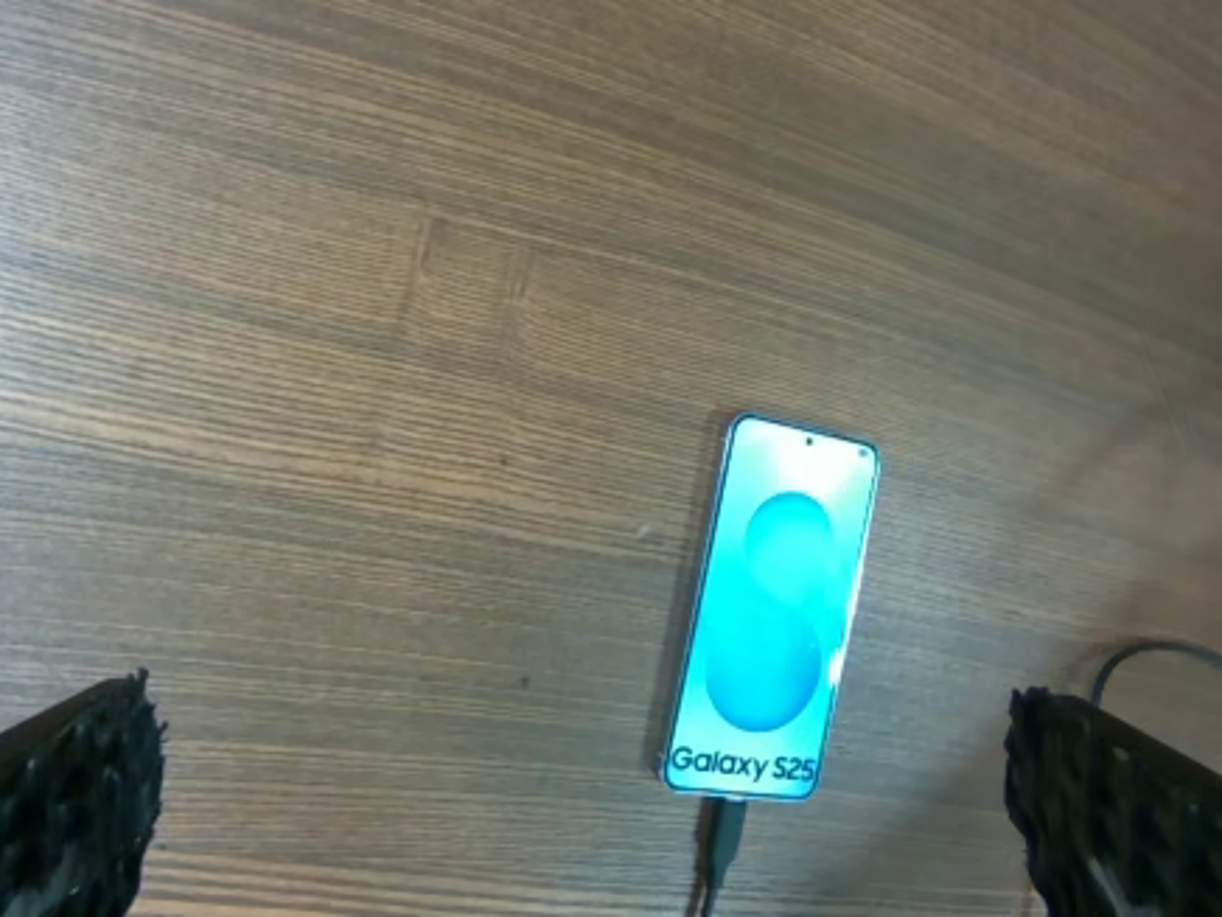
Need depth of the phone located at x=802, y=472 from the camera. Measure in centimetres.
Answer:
Maybe 36.0 centimetres.
